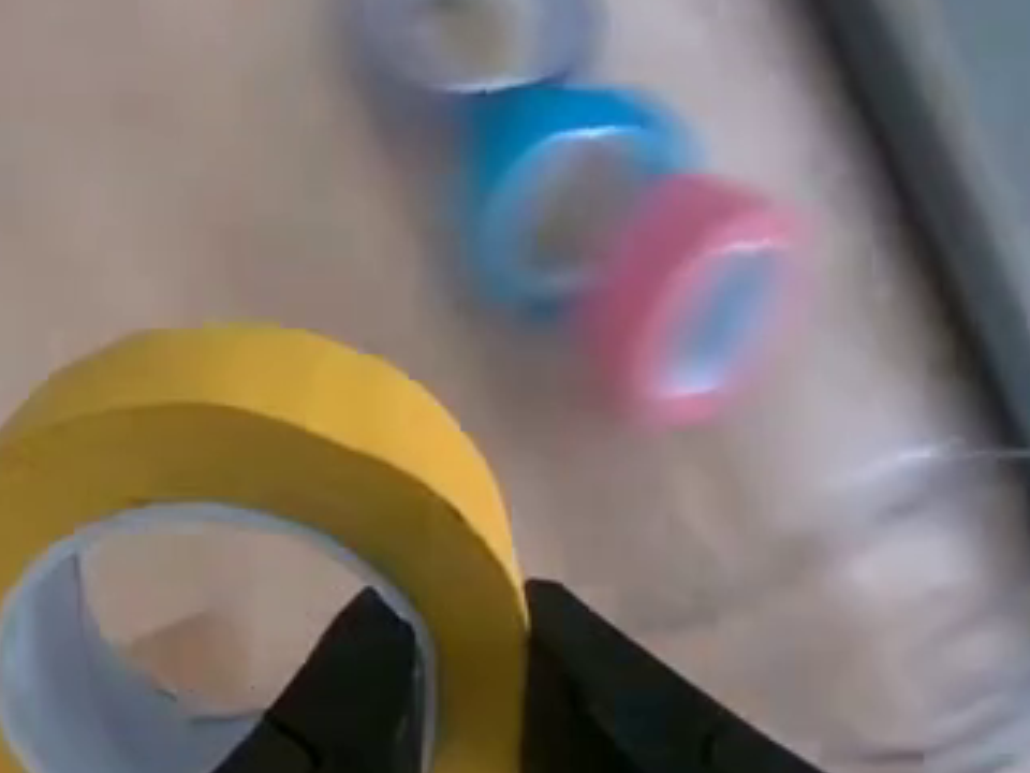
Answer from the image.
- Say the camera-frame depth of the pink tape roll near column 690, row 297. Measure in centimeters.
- Approximately 25.1 cm.
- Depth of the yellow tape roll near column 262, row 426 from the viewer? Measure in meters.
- Approximately 0.090 m.
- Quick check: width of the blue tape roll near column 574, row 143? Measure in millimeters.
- Approximately 57 mm.
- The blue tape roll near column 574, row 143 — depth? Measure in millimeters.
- Approximately 255 mm.
